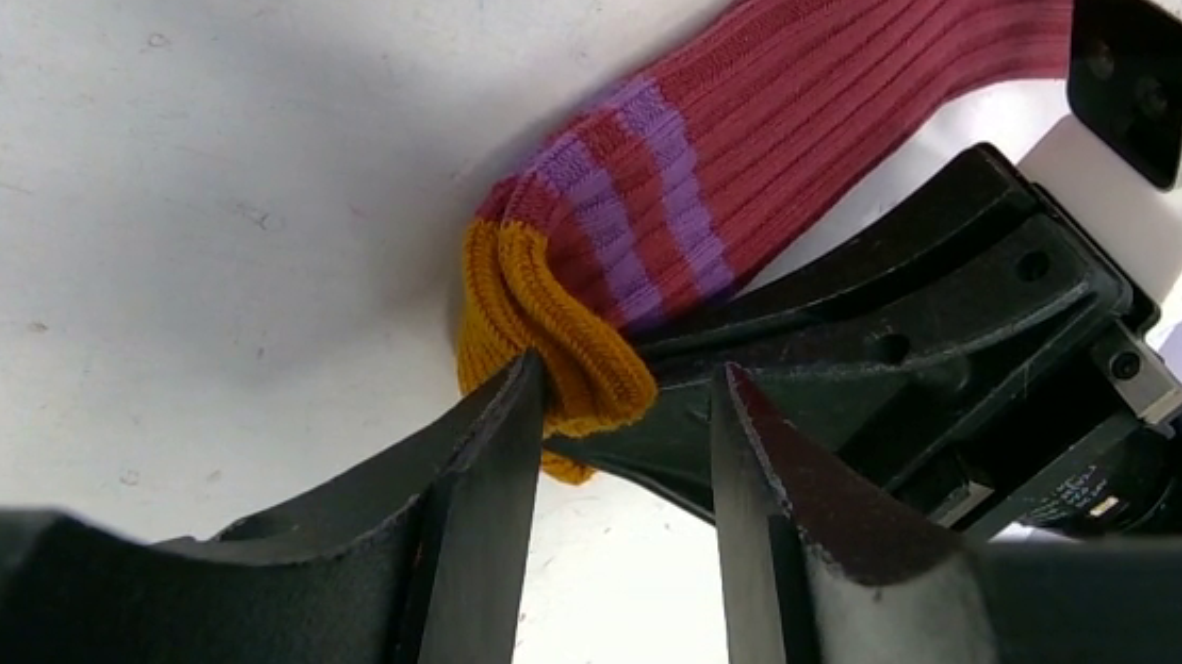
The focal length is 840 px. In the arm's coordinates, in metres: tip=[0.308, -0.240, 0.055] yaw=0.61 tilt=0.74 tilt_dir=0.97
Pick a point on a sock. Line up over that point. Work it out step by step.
Sock: pixel (708, 160)
Spot straight below the gripper: (576, 333)
Error right in the picture ≈ 0.046 m
Error up in the picture ≈ 0.014 m
Picture right, in the arm's axes = (cos(yaw), sin(yaw)) = (cos(0.61), sin(0.61)) = (0.820, 0.573)
Picture up, in the arm's axes = (-sin(yaw), cos(yaw)) = (-0.573, 0.820)
Move = error right · picture right + error up · picture up = 0.046 · (0.820, 0.573) + 0.014 · (-0.573, 0.820) = (0.030, 0.038) m
New position = tip + move = (0.308, -0.240) + (0.030, 0.038) = (0.338, -0.202) m
Distance to move = √(0.030² + 0.038²) = 0.048 m
Lined up already (within 0.02 m)? 0.048 ≥ 0.02, so no
